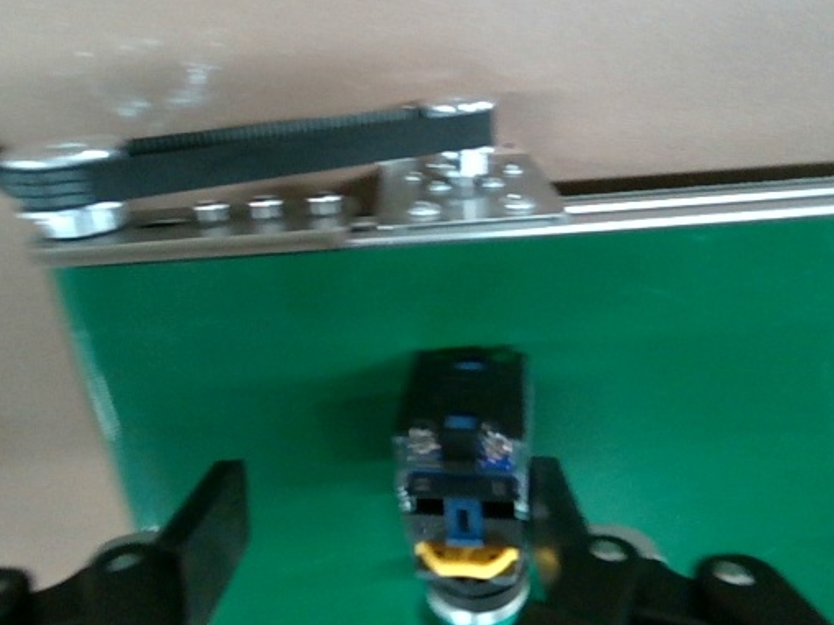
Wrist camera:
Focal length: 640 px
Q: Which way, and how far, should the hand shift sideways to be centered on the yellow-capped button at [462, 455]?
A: 1.8 cm to the right
